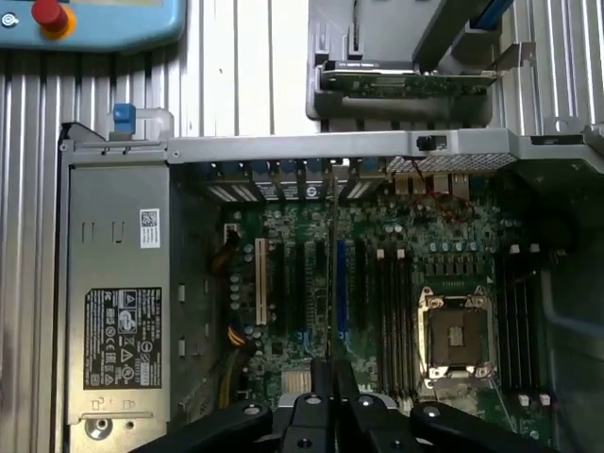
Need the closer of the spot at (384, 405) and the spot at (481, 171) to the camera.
the spot at (384, 405)
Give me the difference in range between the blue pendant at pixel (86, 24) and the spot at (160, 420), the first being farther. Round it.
about 15 centimetres
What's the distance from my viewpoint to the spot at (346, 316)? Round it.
about 38 centimetres
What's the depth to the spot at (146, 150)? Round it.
about 24 centimetres
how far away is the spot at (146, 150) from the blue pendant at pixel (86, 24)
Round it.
about 25 centimetres
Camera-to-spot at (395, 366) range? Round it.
about 38 centimetres
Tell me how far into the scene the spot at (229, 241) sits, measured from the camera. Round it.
about 33 centimetres
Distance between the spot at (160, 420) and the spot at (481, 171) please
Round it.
about 35 centimetres
